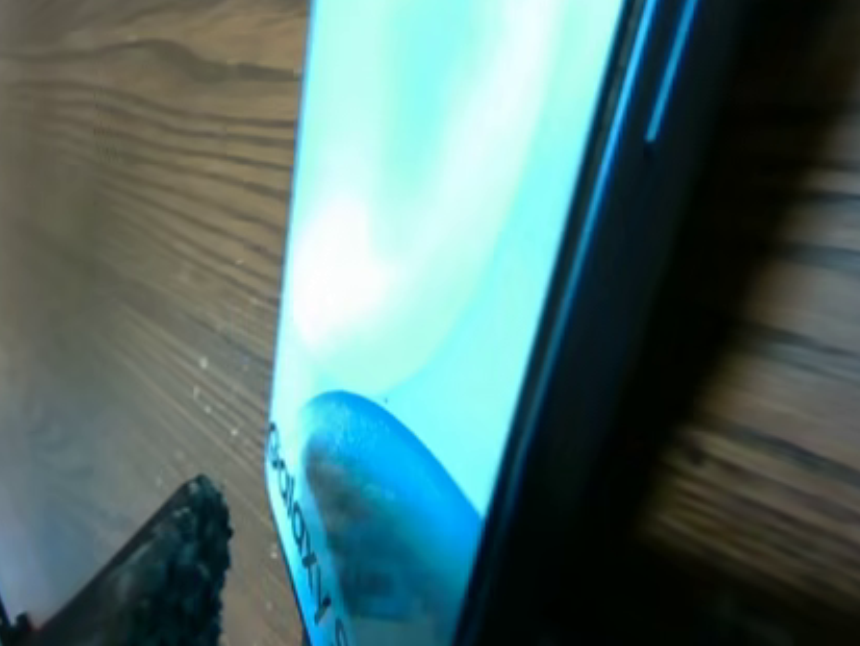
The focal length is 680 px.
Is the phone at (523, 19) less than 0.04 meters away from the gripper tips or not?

No

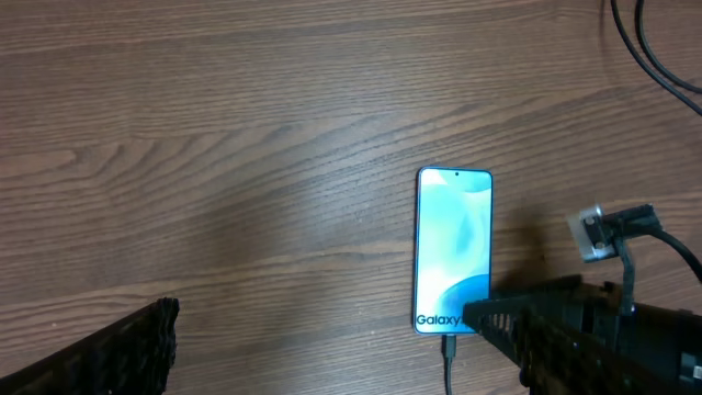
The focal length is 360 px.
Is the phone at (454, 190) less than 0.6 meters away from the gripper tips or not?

Yes

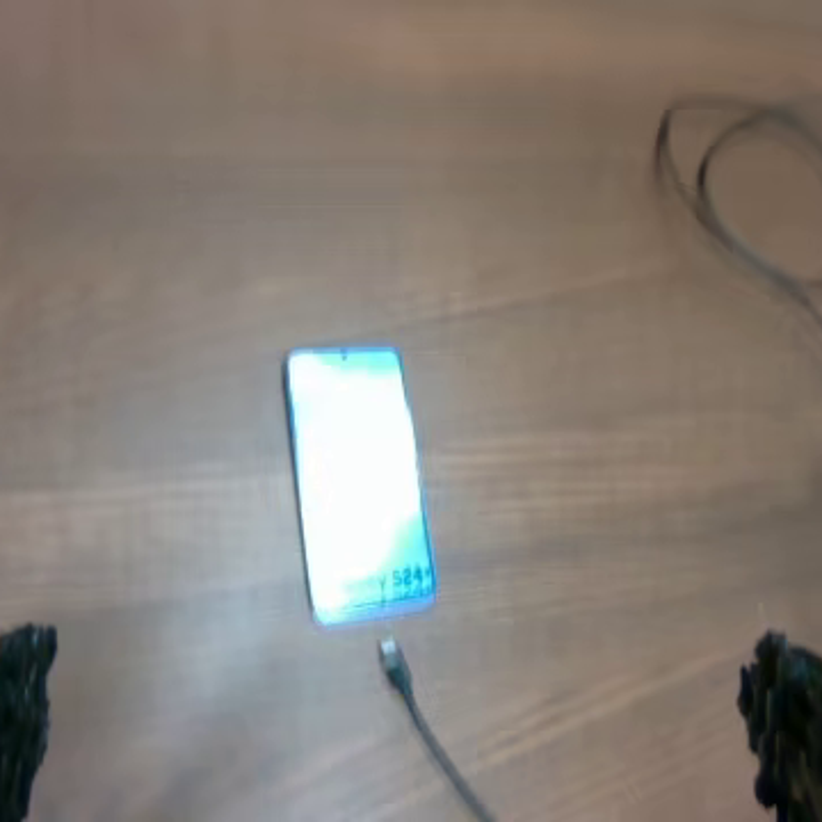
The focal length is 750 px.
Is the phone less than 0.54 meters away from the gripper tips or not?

Yes

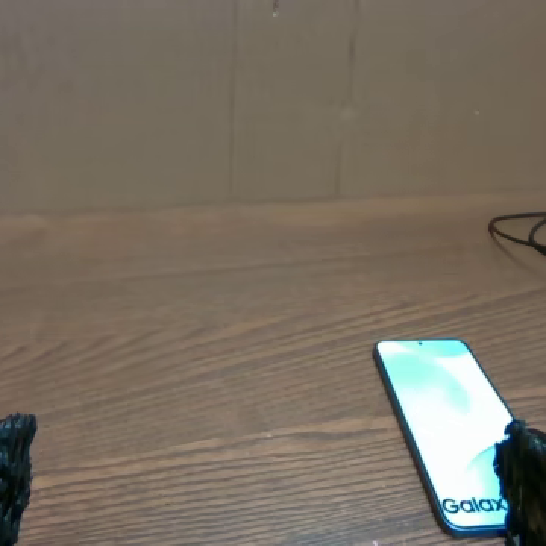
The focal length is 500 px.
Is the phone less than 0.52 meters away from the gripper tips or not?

Yes

